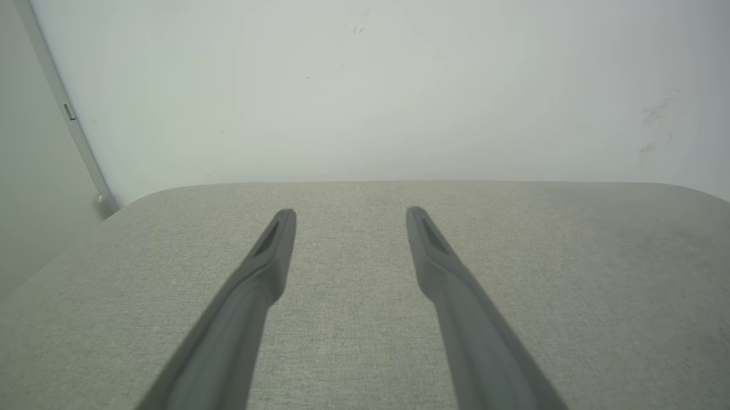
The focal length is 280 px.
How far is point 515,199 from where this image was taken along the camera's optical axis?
44.2cm

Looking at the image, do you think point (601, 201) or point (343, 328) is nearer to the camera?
point (343, 328)

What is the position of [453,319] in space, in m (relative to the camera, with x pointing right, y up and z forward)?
(0.022, -0.030, 0.067)

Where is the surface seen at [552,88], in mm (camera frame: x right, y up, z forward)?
(430, 245, 622)

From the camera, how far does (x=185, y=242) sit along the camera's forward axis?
1.114 ft

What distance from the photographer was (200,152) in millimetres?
685

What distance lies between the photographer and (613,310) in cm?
24.9

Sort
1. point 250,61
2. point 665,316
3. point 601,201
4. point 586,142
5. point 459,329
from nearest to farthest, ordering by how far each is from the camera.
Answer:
point 459,329 < point 665,316 < point 601,201 < point 250,61 < point 586,142

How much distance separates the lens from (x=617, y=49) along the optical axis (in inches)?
23.01

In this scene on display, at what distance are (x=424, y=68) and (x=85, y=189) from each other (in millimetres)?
875

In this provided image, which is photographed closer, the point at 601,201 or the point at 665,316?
the point at 665,316

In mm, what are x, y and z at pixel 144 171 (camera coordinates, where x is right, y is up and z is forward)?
(-569, 63, 712)

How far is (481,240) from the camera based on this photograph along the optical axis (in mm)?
339

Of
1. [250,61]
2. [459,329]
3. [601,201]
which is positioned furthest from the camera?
[250,61]

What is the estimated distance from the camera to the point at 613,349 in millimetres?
219

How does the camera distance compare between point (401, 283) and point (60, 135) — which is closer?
point (401, 283)

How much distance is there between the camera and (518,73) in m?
0.606

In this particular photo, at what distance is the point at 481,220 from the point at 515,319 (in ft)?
0.515

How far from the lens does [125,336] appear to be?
228mm

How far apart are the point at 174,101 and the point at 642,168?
3.924 ft

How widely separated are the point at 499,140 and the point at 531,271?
46.7cm

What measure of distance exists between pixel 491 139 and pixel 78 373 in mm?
764

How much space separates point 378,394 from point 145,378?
17.4cm
